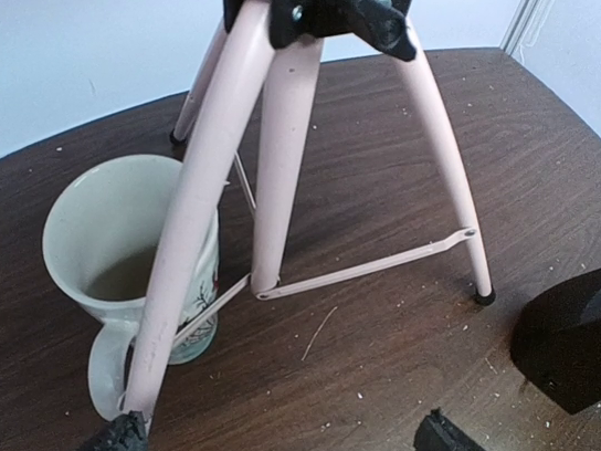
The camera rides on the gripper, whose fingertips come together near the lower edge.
Give me the side offset to the mug, measured from the fingertips. Give it in m.
0.111m left
